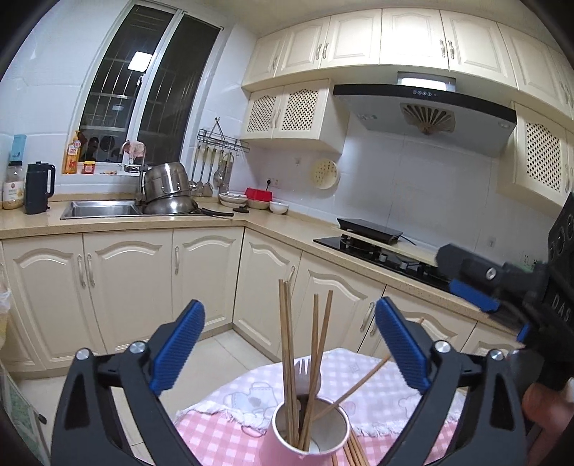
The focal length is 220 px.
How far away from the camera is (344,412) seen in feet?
0.585

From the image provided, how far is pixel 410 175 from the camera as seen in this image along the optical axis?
1.169m

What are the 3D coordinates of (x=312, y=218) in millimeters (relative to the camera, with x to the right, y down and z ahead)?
(170, -159, 1619)

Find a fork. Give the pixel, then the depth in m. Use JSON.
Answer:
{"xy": [305, 373], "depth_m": 0.200}

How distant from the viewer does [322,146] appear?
135.8cm

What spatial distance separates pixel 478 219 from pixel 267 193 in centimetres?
153.9

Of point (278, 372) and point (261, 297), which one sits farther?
point (261, 297)

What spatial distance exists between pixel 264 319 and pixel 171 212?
30.51 inches

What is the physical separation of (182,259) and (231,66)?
1.506m

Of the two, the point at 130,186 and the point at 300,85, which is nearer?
the point at 130,186

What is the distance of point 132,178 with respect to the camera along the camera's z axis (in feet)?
3.609

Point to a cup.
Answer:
(315, 430)

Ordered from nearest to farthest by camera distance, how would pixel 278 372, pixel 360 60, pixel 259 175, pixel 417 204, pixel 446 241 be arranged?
pixel 278 372
pixel 360 60
pixel 446 241
pixel 417 204
pixel 259 175

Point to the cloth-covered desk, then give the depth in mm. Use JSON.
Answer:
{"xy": [377, 391], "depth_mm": 316}

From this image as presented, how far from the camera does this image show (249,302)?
1.272m

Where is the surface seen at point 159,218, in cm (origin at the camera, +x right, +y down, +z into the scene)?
(-57.1, -9.5, 85.4)

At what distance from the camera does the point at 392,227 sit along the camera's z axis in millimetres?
1270

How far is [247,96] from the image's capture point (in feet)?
5.007

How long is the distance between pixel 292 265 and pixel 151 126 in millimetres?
1315

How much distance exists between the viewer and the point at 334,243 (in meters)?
1.065

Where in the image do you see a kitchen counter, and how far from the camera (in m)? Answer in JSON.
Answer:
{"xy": [118, 224], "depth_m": 0.685}
